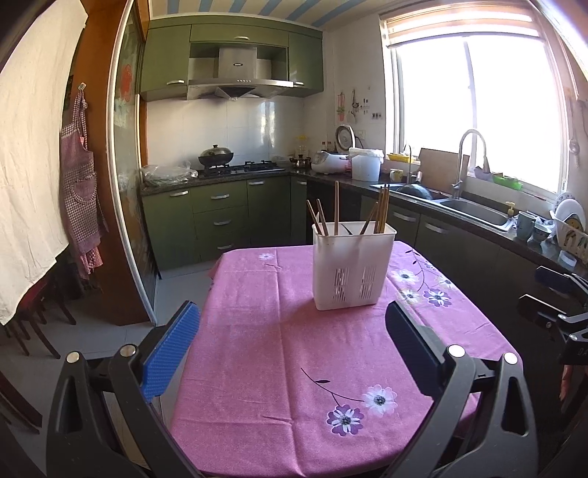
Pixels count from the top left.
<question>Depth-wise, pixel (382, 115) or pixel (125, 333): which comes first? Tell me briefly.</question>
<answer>The nearer one is pixel (125, 333).</answer>
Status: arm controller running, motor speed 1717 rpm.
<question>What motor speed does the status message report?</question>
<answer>The reported motor speed is 1717 rpm.</answer>
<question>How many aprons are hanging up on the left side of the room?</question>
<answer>There is one apron hanging up.</answer>
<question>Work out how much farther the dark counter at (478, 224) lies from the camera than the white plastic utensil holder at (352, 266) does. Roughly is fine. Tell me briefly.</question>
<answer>About 26 centimetres.</answer>
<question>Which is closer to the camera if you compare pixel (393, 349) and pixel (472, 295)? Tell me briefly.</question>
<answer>Pixel (393, 349), it seems.</answer>
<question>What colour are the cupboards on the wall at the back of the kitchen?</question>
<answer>The cupboards are dark green.</answer>
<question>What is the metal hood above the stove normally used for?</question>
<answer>It is used to draw away smoke, steam and smells from cooking.</answer>
